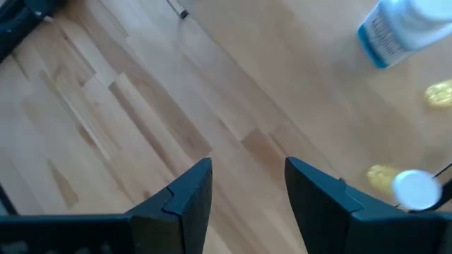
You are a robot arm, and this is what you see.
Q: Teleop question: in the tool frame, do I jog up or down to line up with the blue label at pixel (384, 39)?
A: Shift up.
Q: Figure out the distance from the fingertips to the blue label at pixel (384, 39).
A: 16.3 cm in a straight line.
